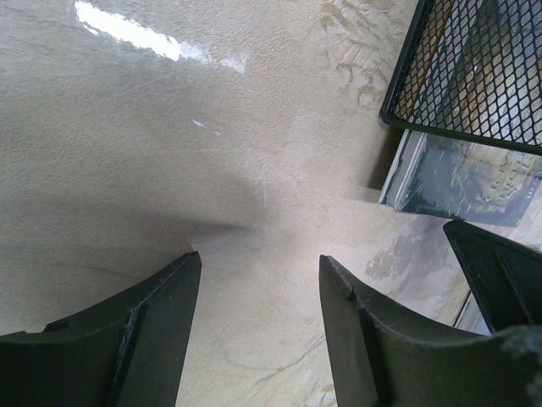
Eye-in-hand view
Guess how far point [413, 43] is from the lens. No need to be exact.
Depth: 17 centimetres.

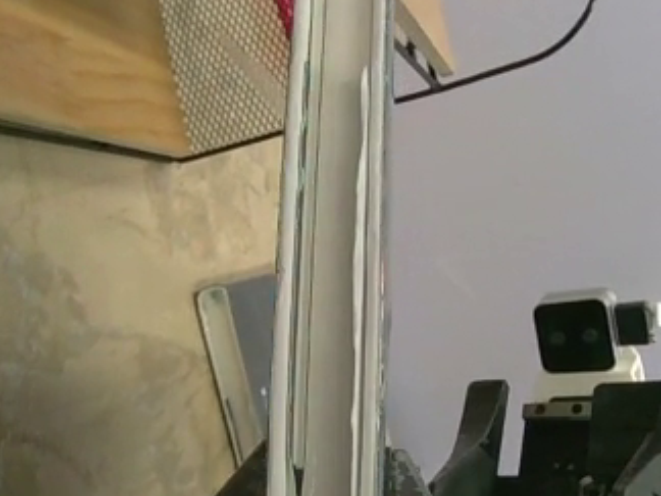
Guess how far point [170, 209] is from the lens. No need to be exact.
Depth: 45 centimetres.

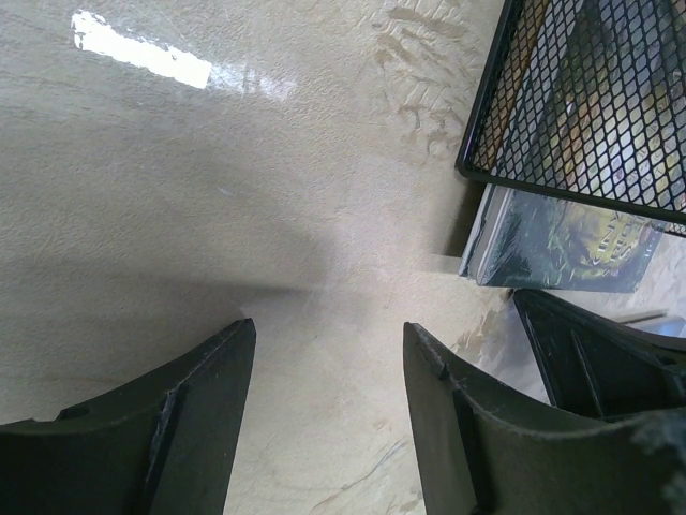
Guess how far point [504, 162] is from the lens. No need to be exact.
Depth: 17 centimetres.

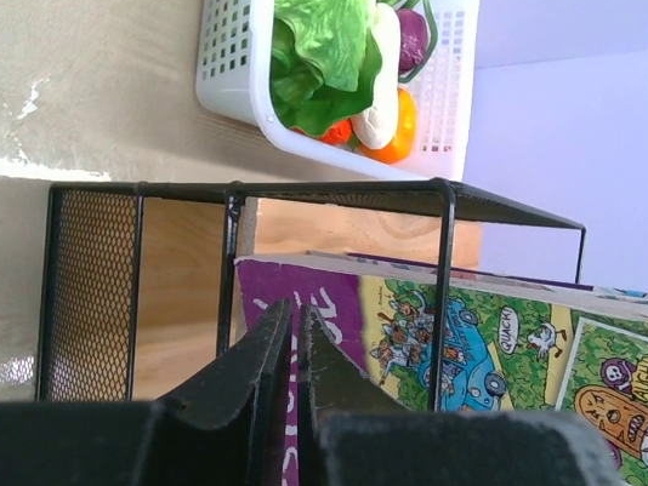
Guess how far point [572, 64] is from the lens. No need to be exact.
Depth: 75 centimetres.

